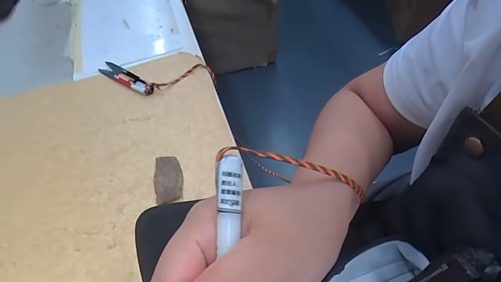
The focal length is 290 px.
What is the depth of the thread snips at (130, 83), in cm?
41.4
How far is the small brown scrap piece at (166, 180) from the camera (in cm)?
32.2
